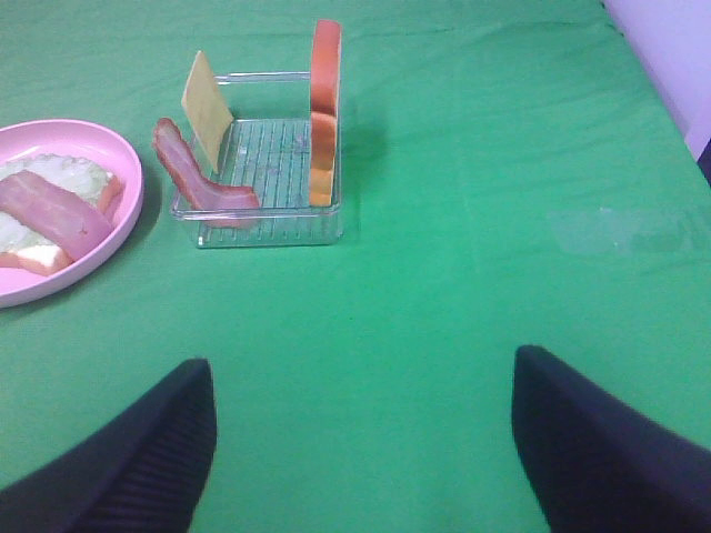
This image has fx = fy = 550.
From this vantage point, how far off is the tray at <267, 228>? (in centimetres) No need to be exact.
Around 46 centimetres.
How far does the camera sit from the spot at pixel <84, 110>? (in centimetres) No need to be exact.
About 59 centimetres from the camera.
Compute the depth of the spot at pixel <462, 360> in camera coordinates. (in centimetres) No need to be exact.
I'd say 39 centimetres.
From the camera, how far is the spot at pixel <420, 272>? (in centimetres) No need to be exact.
The spot at pixel <420, 272> sits about 45 centimetres away.
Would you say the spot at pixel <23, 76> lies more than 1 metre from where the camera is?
No
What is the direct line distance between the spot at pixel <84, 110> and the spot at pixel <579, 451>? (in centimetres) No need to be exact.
Around 62 centimetres, point to point.
